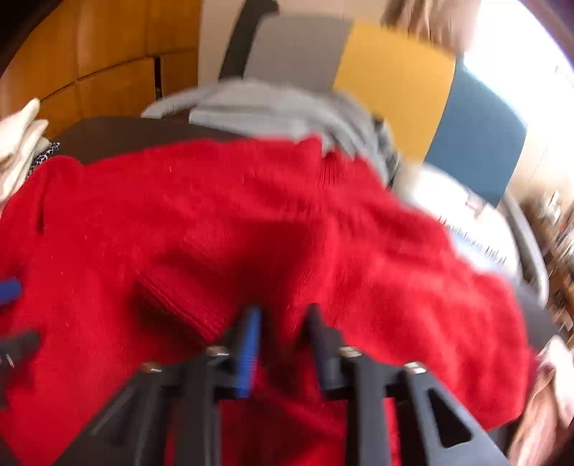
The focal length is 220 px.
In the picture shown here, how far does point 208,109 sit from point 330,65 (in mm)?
451

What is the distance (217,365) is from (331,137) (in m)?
0.593

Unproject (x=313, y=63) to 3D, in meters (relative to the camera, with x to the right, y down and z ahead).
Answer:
(0.110, -0.670, 0.574)

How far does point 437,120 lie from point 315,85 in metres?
0.444

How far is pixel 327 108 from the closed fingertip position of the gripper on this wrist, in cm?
70.1

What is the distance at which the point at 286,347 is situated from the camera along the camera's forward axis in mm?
102

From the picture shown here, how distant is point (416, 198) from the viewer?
48.8 centimetres

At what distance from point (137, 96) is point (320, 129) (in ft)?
2.989

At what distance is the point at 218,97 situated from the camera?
1.969ft

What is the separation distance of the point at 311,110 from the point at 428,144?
41.7 centimetres

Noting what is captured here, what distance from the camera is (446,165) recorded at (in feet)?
1.871

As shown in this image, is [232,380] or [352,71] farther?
[352,71]

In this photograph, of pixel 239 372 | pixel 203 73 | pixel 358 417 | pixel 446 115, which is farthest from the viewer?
pixel 203 73

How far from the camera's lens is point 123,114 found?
680 mm

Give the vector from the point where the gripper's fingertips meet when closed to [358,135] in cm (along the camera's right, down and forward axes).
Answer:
(22.0, -37.2, 42.6)

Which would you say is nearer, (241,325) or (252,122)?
(241,325)

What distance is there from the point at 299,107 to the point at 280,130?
0.478 feet

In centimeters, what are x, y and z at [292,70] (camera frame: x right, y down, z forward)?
(3.8, -66.8, 61.7)

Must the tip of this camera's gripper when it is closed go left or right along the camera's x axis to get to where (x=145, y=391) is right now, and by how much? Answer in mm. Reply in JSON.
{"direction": "left", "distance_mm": 46}

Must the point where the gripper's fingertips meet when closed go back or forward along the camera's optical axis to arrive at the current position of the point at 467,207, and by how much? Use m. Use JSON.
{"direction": "forward", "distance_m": 0.350}

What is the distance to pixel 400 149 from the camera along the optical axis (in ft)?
2.037

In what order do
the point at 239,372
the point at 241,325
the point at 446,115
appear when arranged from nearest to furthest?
the point at 239,372 → the point at 241,325 → the point at 446,115

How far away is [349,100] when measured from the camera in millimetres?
601

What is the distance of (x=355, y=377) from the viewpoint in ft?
0.197

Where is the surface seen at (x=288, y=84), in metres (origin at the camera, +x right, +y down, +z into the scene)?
(0.020, -0.624, 0.656)

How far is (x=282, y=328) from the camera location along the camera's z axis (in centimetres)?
10.3

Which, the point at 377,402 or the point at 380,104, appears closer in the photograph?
the point at 377,402
